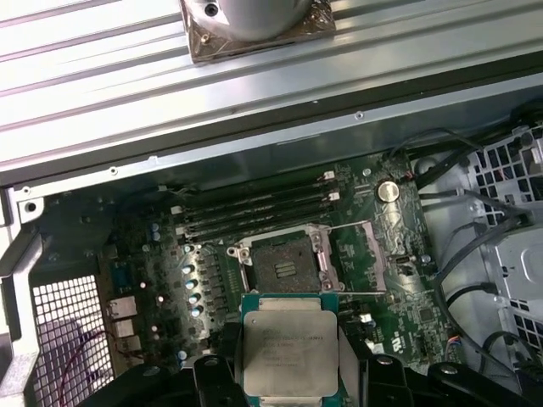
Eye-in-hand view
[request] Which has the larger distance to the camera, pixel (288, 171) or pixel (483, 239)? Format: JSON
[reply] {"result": "pixel (288, 171)"}
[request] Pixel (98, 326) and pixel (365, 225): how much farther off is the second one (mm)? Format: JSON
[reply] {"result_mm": 46}
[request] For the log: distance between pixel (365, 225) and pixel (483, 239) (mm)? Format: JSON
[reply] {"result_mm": 100}
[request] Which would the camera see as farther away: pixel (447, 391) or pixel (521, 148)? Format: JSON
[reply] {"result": "pixel (521, 148)"}
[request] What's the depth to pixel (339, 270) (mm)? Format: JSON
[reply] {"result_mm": 324}
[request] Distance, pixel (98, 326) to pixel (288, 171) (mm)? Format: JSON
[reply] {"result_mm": 217}
